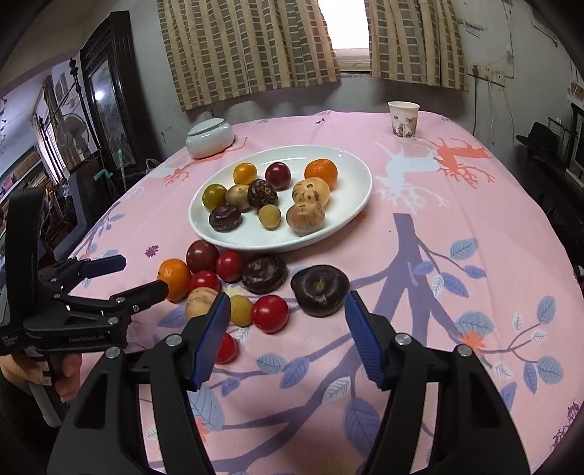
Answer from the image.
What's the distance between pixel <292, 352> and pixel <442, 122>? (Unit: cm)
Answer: 67.5 centimetres
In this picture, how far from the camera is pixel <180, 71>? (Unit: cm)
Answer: 91.8 centimetres
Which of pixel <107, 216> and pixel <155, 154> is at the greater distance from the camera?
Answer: Pixel <155, 154>
